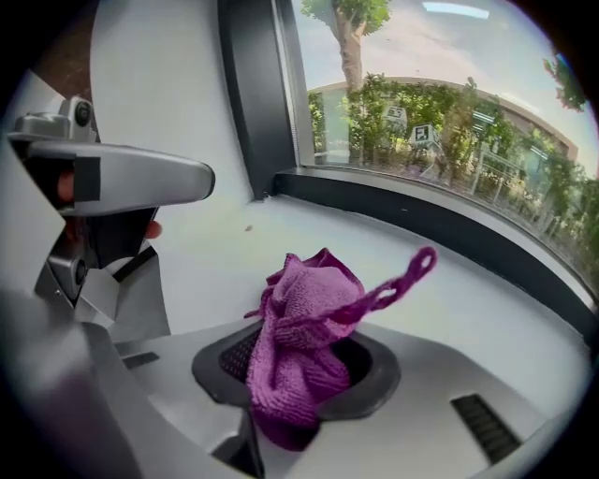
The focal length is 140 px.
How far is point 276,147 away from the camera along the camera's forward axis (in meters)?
0.278

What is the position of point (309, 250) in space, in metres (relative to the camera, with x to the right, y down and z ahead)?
(0.012, 0.009, 0.178)

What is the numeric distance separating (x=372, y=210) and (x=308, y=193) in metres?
0.129

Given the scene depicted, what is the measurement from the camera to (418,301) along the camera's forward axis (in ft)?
0.345

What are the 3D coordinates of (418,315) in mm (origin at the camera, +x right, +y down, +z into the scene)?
(106, 65, 96)

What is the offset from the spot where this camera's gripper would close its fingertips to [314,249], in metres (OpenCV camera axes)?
(0.025, -0.045, 0.072)

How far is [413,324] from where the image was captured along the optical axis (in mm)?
92

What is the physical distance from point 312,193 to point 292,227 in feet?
0.307

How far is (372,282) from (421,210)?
0.393ft

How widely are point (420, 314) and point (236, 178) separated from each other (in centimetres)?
37.5

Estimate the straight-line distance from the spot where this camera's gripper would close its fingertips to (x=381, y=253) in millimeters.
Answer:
124

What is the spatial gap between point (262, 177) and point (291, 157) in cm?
9.7

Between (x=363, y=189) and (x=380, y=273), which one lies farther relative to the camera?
(x=363, y=189)

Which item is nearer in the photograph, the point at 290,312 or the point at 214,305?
the point at 290,312

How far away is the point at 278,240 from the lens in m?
0.201

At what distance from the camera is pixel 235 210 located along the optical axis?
30.5 cm

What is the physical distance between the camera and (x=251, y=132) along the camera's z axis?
0.738ft

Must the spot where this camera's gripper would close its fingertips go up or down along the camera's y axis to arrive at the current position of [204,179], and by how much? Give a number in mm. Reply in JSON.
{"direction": "up", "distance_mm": 91}

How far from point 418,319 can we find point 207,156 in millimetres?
390

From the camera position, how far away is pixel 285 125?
26.9 cm

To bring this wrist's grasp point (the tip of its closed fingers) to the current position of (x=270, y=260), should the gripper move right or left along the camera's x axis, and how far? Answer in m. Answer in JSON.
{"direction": "left", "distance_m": 0.030}

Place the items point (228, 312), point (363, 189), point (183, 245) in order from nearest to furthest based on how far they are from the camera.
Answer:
1. point (228, 312)
2. point (363, 189)
3. point (183, 245)

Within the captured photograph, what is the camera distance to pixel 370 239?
178mm

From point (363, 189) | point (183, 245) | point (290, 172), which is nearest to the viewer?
point (363, 189)

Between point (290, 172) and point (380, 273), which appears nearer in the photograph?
point (380, 273)

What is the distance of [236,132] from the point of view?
9.32 inches

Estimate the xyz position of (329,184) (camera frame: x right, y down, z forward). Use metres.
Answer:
(0.052, -0.100, 0.231)
